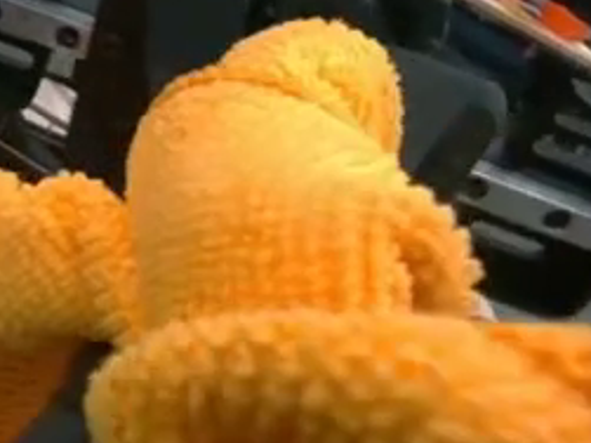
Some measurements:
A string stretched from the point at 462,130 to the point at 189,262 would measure 9.7 centimetres.
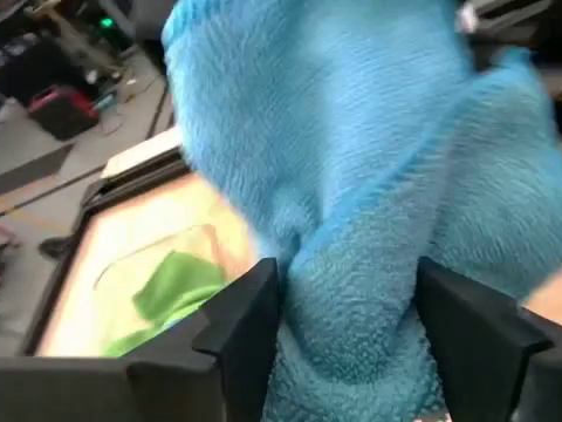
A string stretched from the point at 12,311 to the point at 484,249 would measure 303.1 centimetres.
